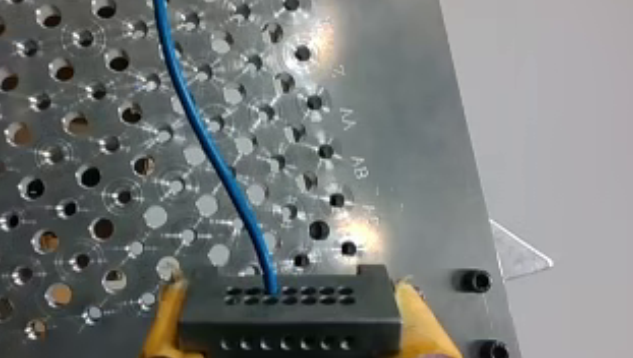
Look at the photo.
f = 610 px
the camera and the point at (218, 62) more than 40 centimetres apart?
Nope
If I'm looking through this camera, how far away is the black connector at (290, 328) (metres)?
About 0.112 metres
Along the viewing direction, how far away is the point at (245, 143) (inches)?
About 9.4 inches
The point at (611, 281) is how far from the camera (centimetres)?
About 29.0 centimetres
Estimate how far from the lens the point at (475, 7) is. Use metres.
About 0.277 metres
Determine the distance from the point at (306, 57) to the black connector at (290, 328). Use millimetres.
About 156 millimetres
